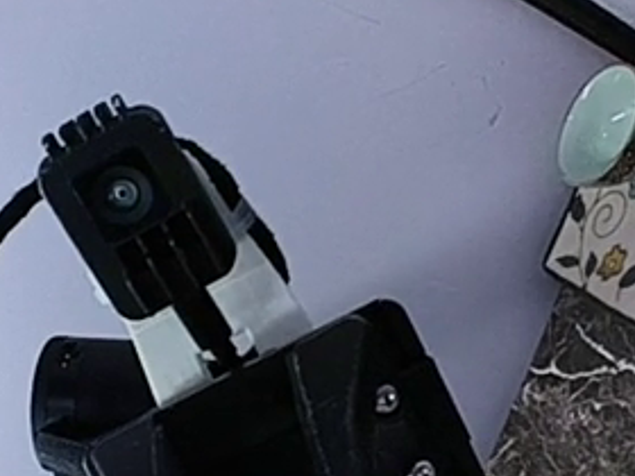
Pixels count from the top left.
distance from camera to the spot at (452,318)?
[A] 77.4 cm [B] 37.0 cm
A
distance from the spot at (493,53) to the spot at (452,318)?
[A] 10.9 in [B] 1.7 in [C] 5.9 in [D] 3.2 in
A
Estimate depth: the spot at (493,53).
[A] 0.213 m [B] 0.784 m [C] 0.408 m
B
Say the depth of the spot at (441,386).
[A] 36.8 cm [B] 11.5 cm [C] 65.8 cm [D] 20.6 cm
D
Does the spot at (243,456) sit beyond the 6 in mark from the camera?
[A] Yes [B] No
A
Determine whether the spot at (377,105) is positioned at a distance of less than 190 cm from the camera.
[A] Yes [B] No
A
